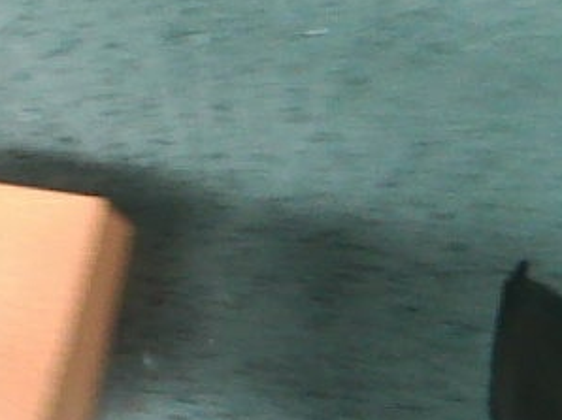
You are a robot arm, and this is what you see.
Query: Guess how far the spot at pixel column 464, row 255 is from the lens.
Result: The camera is 27.0 centimeters from the spot at pixel column 464, row 255.
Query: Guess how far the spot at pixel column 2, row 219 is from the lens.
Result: The camera is 20.3 centimeters from the spot at pixel column 2, row 219.
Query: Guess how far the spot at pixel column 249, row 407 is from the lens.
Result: The camera is 26.1 centimeters from the spot at pixel column 249, row 407.
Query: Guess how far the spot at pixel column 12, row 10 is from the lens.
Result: The camera is 27.2 centimeters from the spot at pixel column 12, row 10.
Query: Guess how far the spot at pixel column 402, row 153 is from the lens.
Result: The camera is 27.3 centimeters from the spot at pixel column 402, row 153.
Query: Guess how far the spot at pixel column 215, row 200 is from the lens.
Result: The camera is 26.8 centimeters from the spot at pixel column 215, row 200.
